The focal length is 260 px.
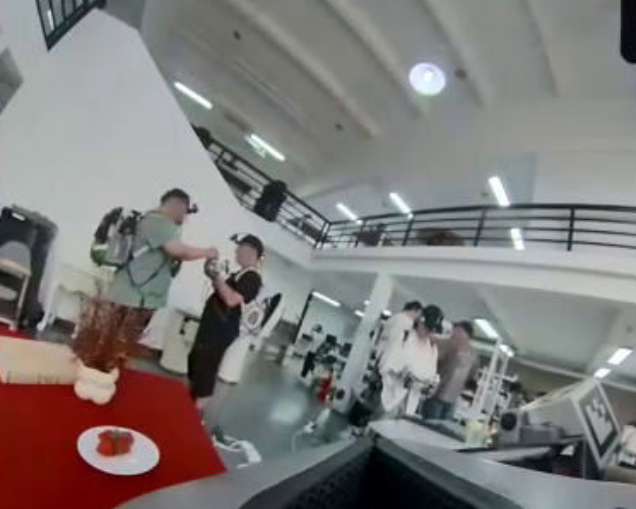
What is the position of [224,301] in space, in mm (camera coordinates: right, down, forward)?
(-672, 317, 1832)

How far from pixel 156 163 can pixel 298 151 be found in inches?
141.99

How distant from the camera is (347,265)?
455.2 cm

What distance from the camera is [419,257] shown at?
135.42 inches

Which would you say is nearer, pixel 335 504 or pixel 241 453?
pixel 335 504

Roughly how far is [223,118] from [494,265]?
5810 mm

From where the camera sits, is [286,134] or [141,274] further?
[286,134]

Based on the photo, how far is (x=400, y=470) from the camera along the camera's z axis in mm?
67

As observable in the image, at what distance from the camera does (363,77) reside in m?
4.695

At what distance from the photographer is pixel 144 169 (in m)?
2.880

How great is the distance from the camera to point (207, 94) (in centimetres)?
521.1

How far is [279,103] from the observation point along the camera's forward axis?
5510mm

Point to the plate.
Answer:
[118,448]

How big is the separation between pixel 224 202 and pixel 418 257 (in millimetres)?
2726

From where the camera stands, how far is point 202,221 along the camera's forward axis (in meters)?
3.313

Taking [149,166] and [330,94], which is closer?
[149,166]

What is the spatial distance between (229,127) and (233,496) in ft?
21.056

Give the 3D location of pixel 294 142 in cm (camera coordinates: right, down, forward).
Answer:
(-56.0, -254.2, 594.4)
